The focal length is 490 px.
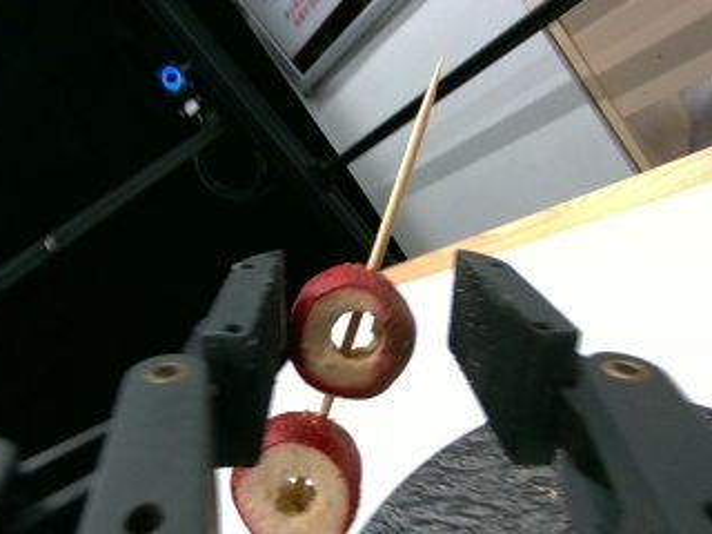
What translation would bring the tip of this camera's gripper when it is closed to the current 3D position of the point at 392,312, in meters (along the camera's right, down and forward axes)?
(0.005, 0.004, -0.006)

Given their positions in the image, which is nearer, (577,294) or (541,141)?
(577,294)

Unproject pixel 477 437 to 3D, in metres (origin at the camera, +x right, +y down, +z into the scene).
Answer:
(0.060, 0.084, 0.242)

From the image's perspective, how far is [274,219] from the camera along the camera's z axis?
160.6 centimetres

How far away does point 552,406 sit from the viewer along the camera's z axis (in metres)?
0.070

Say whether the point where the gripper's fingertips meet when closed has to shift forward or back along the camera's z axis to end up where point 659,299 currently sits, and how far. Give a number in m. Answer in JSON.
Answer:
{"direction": "forward", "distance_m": 0.155}

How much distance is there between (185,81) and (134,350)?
2.743ft

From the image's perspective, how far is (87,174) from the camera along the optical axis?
1.261 m

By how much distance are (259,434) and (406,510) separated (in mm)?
186

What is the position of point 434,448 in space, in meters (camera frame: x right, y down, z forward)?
(0.047, 0.108, 0.291)

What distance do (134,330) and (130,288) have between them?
0.377ft

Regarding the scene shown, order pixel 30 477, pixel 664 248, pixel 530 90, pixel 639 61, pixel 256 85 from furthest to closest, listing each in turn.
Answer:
1. pixel 256 85
2. pixel 530 90
3. pixel 639 61
4. pixel 664 248
5. pixel 30 477

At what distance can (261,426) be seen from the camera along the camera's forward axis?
80 mm

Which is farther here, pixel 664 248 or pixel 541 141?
pixel 541 141

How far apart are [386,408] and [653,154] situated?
1377mm

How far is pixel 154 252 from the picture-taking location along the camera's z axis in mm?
1337

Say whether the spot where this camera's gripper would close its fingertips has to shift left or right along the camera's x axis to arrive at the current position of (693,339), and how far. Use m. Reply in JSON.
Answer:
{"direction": "right", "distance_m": 0.155}

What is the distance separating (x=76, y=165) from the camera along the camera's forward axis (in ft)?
4.088

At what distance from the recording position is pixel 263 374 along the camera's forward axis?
3.13 inches

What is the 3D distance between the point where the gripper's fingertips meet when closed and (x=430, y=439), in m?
0.219

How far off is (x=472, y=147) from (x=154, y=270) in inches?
41.08

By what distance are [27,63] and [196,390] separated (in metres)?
1.526

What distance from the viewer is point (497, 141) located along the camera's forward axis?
4.961 ft

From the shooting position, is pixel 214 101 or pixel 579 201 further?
pixel 214 101

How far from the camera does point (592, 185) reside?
1.445 metres

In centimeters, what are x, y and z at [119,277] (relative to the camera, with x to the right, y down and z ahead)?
(-63.6, 2.7, 126.1)

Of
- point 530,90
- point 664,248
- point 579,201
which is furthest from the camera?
point 530,90
